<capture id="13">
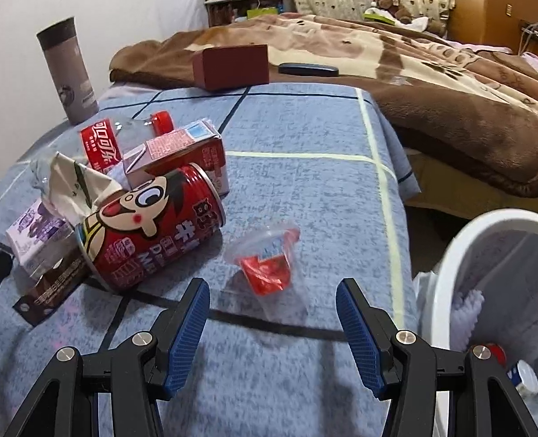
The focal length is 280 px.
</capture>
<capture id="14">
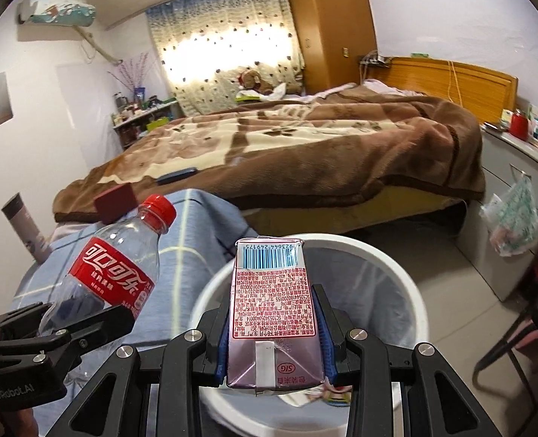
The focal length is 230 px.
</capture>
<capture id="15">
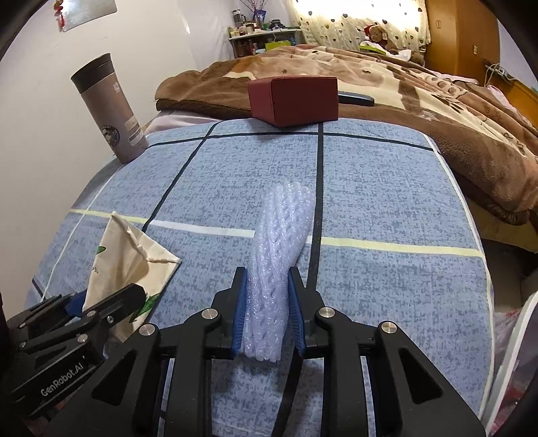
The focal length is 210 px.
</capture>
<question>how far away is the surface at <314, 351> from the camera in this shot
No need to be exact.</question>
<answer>about 6cm</answer>
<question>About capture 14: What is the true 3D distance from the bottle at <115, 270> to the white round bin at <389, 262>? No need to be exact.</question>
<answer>about 25cm</answer>
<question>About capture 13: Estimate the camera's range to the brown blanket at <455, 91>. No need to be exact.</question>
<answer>about 44cm</answer>
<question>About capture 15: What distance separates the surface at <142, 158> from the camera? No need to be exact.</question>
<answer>about 28cm</answer>
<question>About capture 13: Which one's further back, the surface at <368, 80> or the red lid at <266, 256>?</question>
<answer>the surface at <368, 80></answer>
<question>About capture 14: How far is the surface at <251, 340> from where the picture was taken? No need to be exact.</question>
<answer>about 8cm</answer>
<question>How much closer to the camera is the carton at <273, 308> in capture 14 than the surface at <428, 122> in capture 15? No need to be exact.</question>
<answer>22cm</answer>
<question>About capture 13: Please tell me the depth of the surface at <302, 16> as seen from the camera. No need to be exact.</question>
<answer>about 127cm</answer>
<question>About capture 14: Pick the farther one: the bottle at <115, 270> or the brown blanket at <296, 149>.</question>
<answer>the brown blanket</answer>
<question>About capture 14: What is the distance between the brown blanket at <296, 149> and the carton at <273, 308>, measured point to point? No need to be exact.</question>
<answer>about 61cm</answer>
